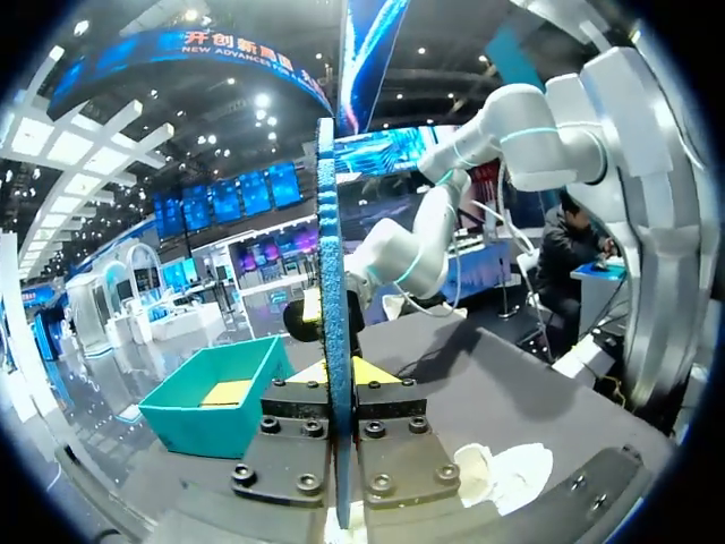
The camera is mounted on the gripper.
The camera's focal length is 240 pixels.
(1) Which has more distance from the camera: the spot at 246,163 or the spot at 429,383?
Solution: the spot at 246,163
(2) How far apart, point to point, are the spot at 310,311 and the spot at 224,274? [meters]
Solution: 6.86 metres
(3) Between the spot at 219,204 and the spot at 284,145, what's the distance? [meters]
Solution: 2.51 metres
(4) distance from the spot at 429,383 to the spot at 398,121? [meters]
Solution: 6.65 metres
(5) How far off is the spot at 219,204 from whoever took this picture? [meters]
Solution: 5.92 metres
(6) what depth is the spot at 284,145 at
[meters]
Solution: 5.75 metres
